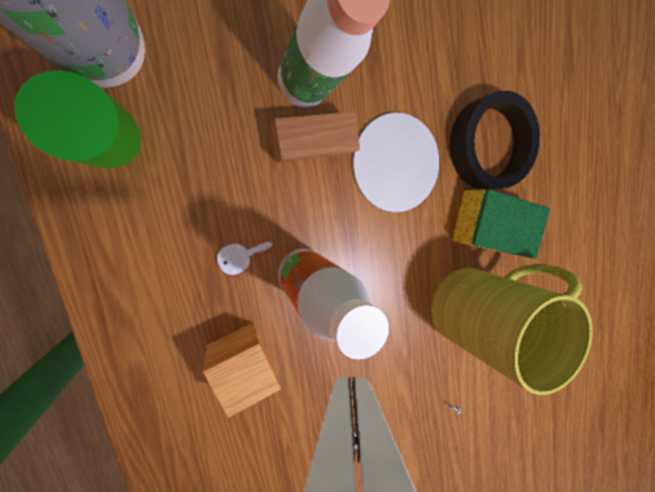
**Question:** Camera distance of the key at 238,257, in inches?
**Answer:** 11.1 inches

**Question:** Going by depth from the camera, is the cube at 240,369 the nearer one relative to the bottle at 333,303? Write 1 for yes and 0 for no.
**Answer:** 0

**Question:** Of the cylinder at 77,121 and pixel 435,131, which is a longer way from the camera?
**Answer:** pixel 435,131

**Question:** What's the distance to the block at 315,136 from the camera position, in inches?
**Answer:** 10.4 inches

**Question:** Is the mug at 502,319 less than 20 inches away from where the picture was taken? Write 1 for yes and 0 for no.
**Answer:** 1

